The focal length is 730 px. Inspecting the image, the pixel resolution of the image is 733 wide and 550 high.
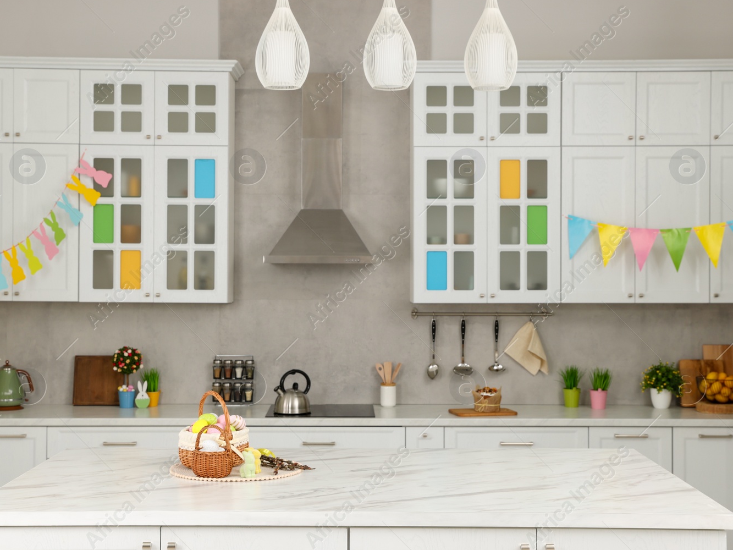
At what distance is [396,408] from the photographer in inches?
166

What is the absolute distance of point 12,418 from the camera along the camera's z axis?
12.5 feet

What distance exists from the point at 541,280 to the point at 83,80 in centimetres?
277

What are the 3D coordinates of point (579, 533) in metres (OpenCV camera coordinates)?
(0.60, 0.73, 2.05)

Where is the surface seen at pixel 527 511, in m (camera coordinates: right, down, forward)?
(0.45, 0.66, 2.03)

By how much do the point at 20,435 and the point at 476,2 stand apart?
3.58 metres

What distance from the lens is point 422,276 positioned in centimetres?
409

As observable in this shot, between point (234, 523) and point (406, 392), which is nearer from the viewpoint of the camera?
point (234, 523)

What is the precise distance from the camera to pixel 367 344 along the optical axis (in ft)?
14.5

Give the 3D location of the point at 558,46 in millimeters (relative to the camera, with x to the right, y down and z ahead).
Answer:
(1170, -1393, 4467)

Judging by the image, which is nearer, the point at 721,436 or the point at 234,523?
the point at 234,523

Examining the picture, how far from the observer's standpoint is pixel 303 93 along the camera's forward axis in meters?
4.33

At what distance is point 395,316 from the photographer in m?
4.42

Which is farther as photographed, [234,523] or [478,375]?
[478,375]

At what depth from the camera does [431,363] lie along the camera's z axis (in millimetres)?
4410

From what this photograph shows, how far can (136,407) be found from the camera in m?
4.20

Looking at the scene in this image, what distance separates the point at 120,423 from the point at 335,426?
1.13 meters

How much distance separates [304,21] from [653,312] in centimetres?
275

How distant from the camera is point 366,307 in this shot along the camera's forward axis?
443 cm

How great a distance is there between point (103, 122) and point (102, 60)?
13.2 inches

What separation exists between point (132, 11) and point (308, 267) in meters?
1.90
